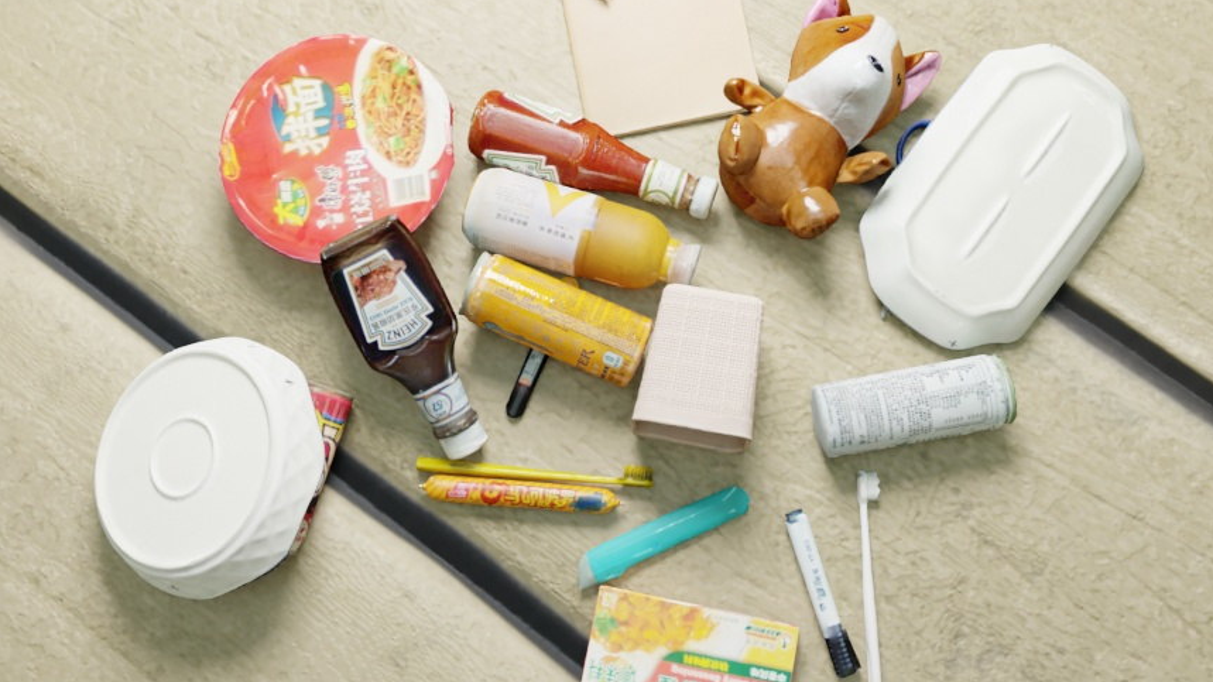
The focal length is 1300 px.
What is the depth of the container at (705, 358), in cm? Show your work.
Endpoints: (717, 290), (687, 445)
True size: about 12.2 cm
Size in pixels = sqrt((717 - 687)^2 + (445 - 290)^2) = 158 px
Depth = focal length * true size / size in pixels = 1300 * 12.2 / 158 = 100.4 cm
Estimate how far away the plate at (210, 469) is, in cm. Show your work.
Endpoints: (210, 339), (210, 598)
True size: about 20.1 cm
Size in pixels = 598 - 339 = 259 px
Depth = focal length * true size / size in pixels = 1300 * 20.1 / 259 = 100.9 cm
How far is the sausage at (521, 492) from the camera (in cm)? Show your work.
Endpoints: (422, 487), (620, 503)
True size: about 15.7 cm
Size in pixels = sqrt((620 - 422)^2 + (503 - 487)^2) = 199 px
Depth = focal length * true size / size in pixels = 1300 * 15.7 / 199 = 102.6 cm
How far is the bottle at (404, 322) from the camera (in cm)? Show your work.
Endpoints: (356, 231), (470, 456)
True size: about 19.8 cm
Size in pixels = sqrt((470 - 356)^2 + (456 - 231)^2) = 252 px
Depth = focal length * true size / size in pixels = 1300 * 19.8 / 252 = 102.1 cm
